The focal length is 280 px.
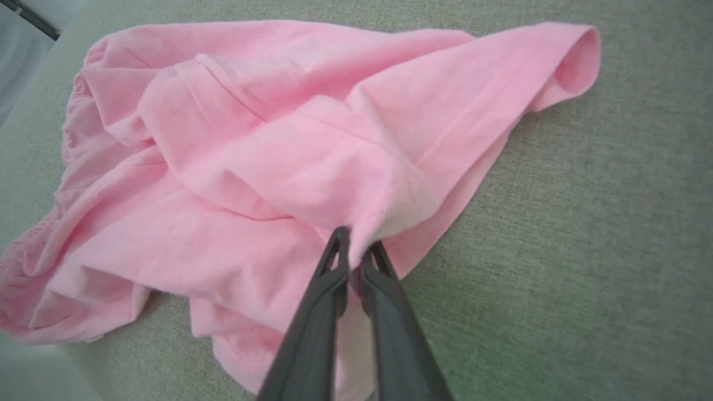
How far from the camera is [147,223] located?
12.5 cm

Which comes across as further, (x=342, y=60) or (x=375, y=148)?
(x=342, y=60)

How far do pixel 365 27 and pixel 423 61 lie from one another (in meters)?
0.08

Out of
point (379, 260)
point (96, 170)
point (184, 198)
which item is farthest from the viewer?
point (96, 170)

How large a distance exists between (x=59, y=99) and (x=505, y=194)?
39.6cm

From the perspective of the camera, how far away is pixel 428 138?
4.57 inches

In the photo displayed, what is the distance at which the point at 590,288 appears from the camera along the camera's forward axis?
0.334 feet

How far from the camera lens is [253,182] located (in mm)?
107

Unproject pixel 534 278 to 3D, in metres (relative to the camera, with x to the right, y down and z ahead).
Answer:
(0.071, 0.032, 0.107)

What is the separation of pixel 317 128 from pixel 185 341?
0.453ft

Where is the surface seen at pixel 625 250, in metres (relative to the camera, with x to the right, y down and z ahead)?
(0.105, 0.020, 0.102)

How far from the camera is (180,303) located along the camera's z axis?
154 millimetres

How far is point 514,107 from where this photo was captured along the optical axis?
0.11 metres

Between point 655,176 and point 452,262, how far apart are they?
9.0cm

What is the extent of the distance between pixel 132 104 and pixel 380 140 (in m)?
0.16

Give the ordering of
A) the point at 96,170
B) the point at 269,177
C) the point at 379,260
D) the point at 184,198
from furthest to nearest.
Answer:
the point at 96,170, the point at 184,198, the point at 269,177, the point at 379,260

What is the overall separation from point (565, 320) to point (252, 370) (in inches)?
4.96

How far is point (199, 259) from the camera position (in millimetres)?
111

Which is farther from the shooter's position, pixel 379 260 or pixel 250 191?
pixel 250 191

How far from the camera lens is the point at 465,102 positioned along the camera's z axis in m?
0.12

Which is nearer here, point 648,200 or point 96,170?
point 648,200

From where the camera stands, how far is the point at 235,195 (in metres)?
0.12

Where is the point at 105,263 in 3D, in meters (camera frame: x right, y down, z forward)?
(-0.114, 0.029, 0.122)
